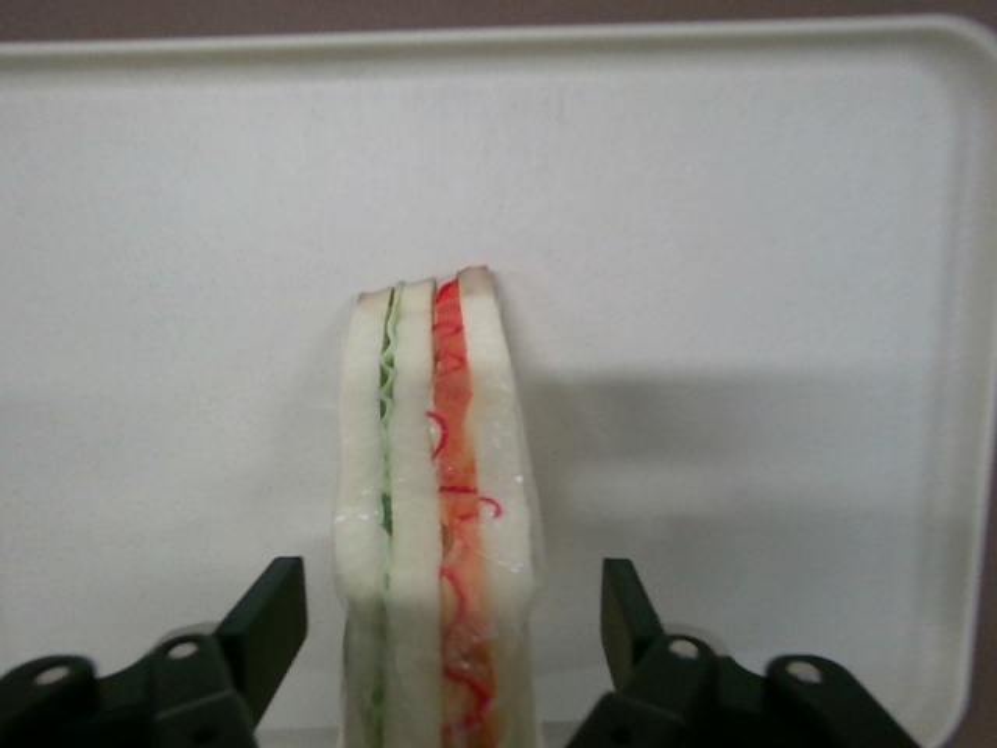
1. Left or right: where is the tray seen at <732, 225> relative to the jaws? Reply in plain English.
To grasp the tray seen at <732, 225>, the jaws have to slide right.
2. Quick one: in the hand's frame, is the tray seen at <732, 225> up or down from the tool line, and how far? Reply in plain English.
The up/down move of the end effector in its own frame that lines it up with the tray seen at <732, 225> is 10 centimetres up.
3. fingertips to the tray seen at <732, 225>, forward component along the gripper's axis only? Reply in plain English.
Along the tool axis, the tray seen at <732, 225> sits beyond the tool tip by 6 centimetres.
